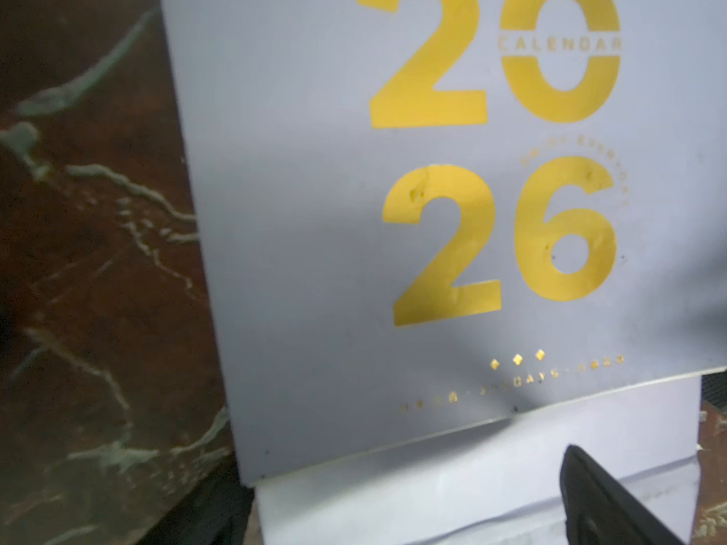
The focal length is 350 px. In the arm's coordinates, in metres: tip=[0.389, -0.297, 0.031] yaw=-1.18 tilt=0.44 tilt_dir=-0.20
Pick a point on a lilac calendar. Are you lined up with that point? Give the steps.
Lilac calendar: pixel (447, 225)
Where the gripper would land: (399, 446)
Error right in the image ≈ 0.010 m
Error up in the image ≈ 0.060 m
Image right, in the arm's axes = (cos(yaw), sin(yaw)) = (cos(-1.18), sin(-1.18)) = (0.381, -0.925)
Image up, in the arm's axes = (-sin(yaw), cos(yaw)) = (0.925, 0.381)
Move = error right · image right + error up · image up = 0.010 · (0.381, -0.925) + 0.060 · (0.925, 0.381) = (0.059, 0.014) m
Goal = tip + move = (0.389, -0.297) + (0.059, 0.014) = (0.448, -0.283) m
Length of the move = √(0.059² + 0.014²) = 0.061 m
Lined up (within 0.02 m)? 0.061 ≥ 0.02, so no
